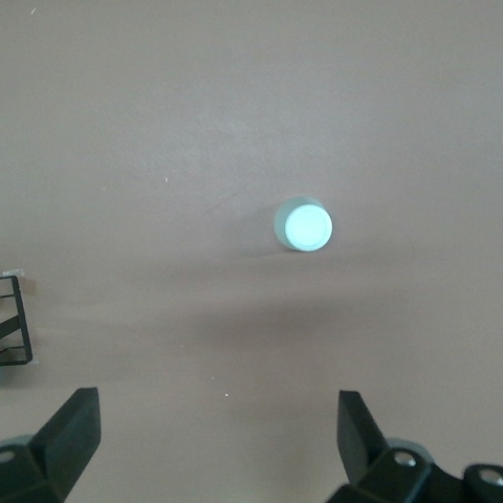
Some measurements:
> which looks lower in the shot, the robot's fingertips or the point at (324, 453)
the point at (324, 453)
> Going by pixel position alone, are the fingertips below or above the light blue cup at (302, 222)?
below
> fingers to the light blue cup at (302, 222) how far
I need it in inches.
approximately 13.2 inches
